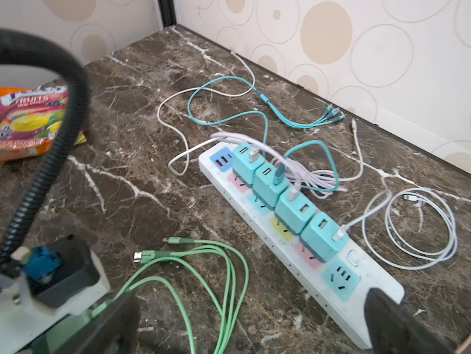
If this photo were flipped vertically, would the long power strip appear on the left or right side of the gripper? right
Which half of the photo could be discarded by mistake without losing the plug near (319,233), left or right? left
